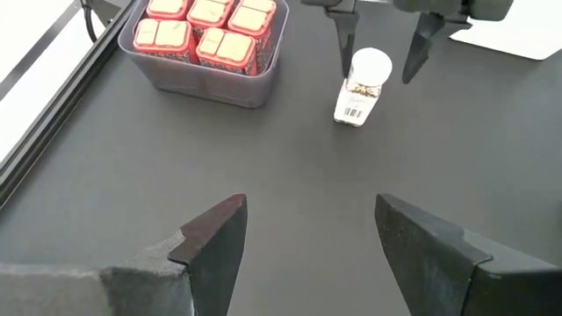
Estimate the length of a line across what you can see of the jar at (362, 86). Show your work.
Physical size ≈ 4.4 cm
Edges: (344, 80), (380, 93)
Size in pixels = √((380 - 344)² + (93 - 80)²) = 38 px
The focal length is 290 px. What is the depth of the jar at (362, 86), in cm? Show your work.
Depth = focal length · physical size / size in pixels = 290 · 4.4 / 38 = 33.6 cm
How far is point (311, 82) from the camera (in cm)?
43.5
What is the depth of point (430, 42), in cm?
28.0
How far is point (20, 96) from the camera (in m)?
1.374
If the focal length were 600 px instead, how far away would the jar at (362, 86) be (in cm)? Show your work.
Depth = focal length · physical size / size in pixels = 600 · 4.4 / 38 = 69.5 cm
